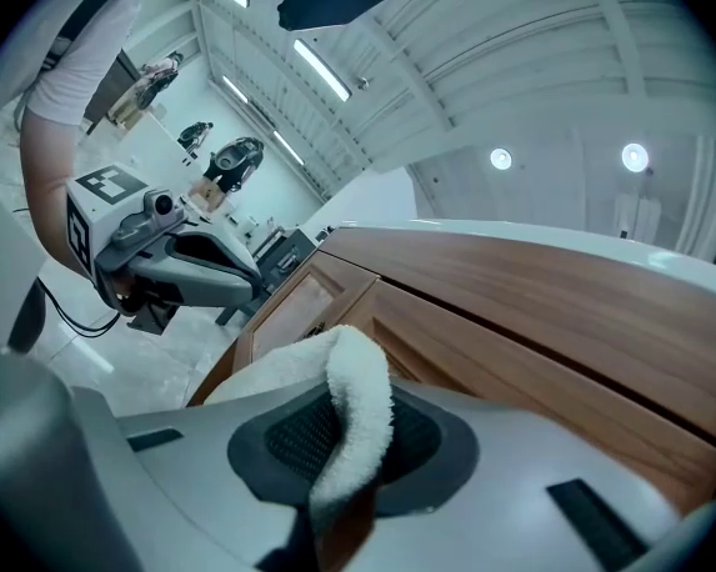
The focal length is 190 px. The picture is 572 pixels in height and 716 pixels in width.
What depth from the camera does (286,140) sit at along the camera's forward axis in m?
4.25

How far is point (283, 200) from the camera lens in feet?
18.16

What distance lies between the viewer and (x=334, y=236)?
17.05 inches

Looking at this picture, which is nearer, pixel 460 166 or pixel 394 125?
pixel 394 125

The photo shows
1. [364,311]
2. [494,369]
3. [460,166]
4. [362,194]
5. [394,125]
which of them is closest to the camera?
[494,369]

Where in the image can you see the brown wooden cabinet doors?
(540, 324)

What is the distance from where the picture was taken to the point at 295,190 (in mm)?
5637

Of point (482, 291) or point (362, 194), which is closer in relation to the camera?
point (482, 291)

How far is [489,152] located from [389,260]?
6.09 m

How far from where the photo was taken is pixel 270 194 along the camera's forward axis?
5.33m

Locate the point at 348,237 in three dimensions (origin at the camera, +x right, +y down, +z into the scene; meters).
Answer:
(-0.020, -0.095, 0.365)

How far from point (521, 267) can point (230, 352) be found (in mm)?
566

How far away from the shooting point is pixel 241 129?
4337 mm

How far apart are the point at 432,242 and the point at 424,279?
0.170 ft

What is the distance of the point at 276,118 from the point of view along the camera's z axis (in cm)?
383.5

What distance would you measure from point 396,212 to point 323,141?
2575 millimetres

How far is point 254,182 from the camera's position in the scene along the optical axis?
16.521 ft

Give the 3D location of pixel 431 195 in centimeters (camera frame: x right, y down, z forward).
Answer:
(303.2, -370.1, 698.3)
